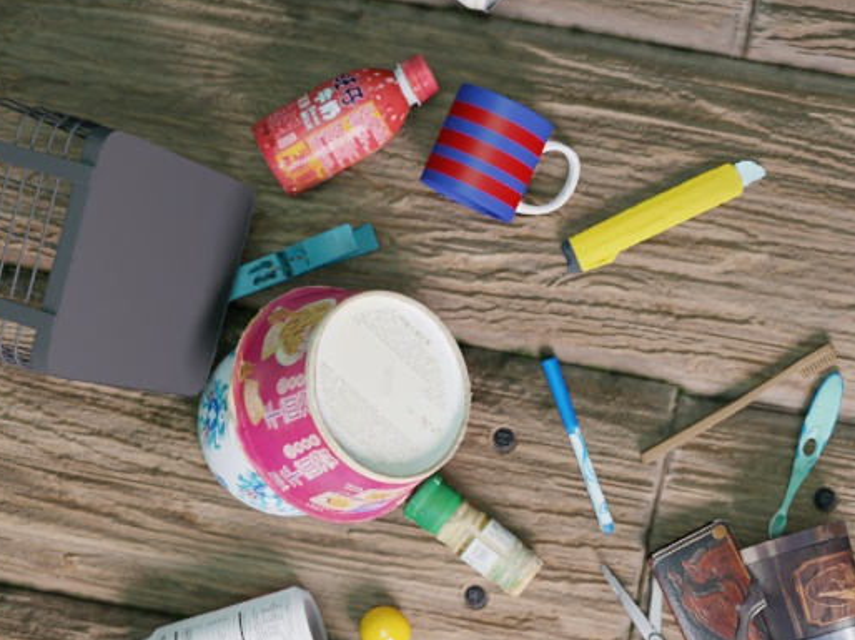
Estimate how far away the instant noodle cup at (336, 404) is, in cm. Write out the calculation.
Endpoints: (230, 404), (470, 404)
True size ≈ 17.3 cm
Apparent size = 470 − 230 = 240 px
Focal length ≈ 1530 px
Depth = focal length × true size / apparent size = 1530 × 17.3 / 240 = 110.3 cm
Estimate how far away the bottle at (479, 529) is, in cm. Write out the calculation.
Endpoints: (415, 489), (533, 580)
True size ≈ 11.4 cm
Apparent size = √((533 − 415)² + (580 − 489)²) = 149 px
Depth = focal length × true size / apparent size = 1530 × 11.4 / 149 = 117.1 cm
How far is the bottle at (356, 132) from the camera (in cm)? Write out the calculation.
Endpoints: (266, 163), (431, 70)
True size ≈ 14.1 cm
Apparent size = √((431 − 266)² + (163 − 70)²) = 189 px
Depth = focal length × true size / apparent size = 1530 × 14.1 / 189 = 114.1 cm
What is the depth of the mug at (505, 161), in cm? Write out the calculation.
Endpoints: (439, 132), (573, 191)
True size ≈ 10.9 cm
Apparent size = √((573 − 439)² + (191 − 132)²) = 146 px
Depth = focal length × true size / apparent size = 1530 × 10.9 / 146 = 114.2 cm
